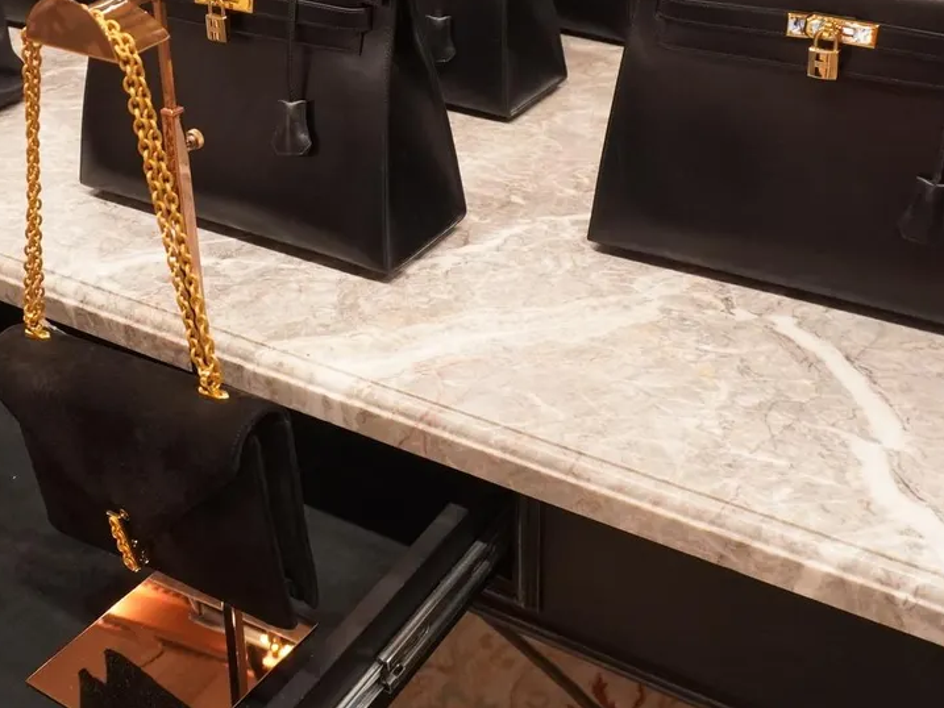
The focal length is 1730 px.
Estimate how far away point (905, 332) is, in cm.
110.5
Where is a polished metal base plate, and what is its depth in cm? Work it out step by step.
Pixel: (171, 650)
Opposite edges: (30, 675), (304, 640)
Apparent span = √((304 - 30)² + (675 - 640)²) = 276 px
Real span ≈ 17.7 cm
Distance from the camera = focal length × real span / apparent span = 1730 × 17.7 / 276 = 110.9 cm
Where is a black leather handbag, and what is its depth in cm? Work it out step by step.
Pixel: (154, 423)
Opposite edges: (24, 34), (263, 620)
Apparent span = √((263 - 24)² + (620 - 34)²) = 633 px
Real span ≈ 38.5 cm
Distance from the camera = focal length × real span / apparent span = 1730 × 38.5 / 633 = 105.2 cm
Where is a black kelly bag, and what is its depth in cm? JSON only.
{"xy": [847, 123], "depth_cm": 108.9}
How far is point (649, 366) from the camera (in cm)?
109.1
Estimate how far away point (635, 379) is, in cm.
108.0
